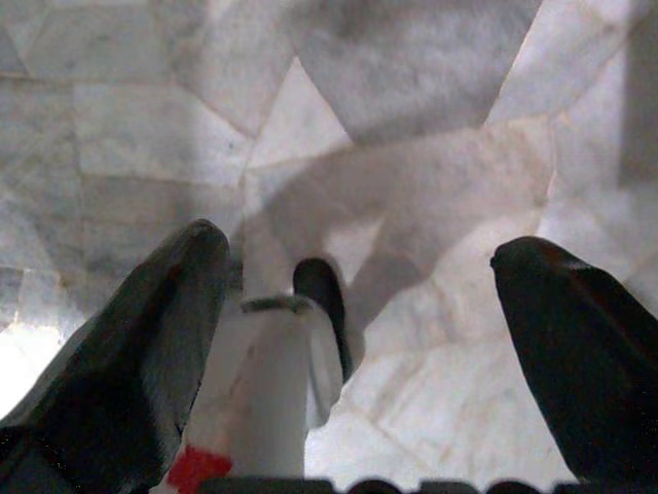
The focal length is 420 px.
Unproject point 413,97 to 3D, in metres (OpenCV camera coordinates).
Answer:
(0.123, -0.213, 0.613)

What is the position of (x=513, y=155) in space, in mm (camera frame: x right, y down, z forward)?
(270, -127, 614)

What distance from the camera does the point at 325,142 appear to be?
2.039ft

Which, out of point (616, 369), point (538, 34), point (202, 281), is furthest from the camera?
point (538, 34)

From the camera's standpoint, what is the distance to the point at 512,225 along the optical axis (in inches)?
24.19

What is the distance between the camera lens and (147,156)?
0.636m

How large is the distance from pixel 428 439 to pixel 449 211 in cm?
34.7

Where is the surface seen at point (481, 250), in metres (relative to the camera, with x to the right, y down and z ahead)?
(0.226, 0.012, 0.622)

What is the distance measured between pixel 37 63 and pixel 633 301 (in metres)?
0.815

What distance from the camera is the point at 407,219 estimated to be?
2.043 feet

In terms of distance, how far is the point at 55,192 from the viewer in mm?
643

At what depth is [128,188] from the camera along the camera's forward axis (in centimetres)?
63.8

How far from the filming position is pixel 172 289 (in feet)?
0.232

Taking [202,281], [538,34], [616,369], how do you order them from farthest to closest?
[538,34] → [202,281] → [616,369]

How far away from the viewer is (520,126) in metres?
0.612

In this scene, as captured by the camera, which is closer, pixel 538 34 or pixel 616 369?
pixel 616 369

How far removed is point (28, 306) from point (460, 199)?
0.681 meters

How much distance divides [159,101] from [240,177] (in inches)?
6.68

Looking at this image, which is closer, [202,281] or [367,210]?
[202,281]

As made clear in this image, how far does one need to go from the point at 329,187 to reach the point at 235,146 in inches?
6.09

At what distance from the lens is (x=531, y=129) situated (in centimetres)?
61.3

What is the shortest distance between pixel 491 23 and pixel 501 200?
0.258 metres

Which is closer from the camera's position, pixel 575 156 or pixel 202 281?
pixel 202 281
